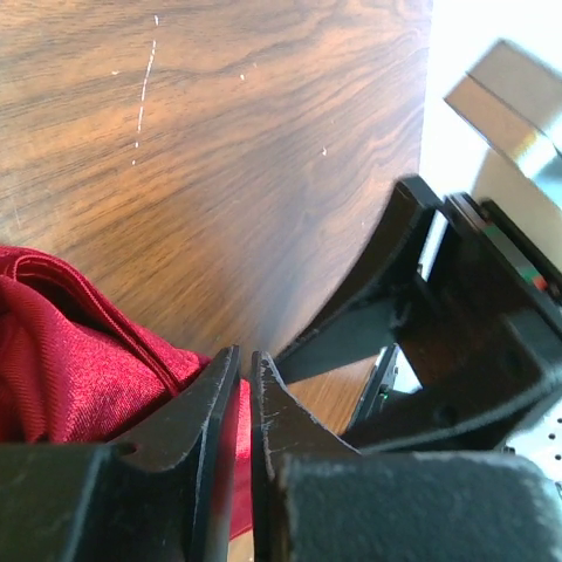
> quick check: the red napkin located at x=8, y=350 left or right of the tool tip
Left
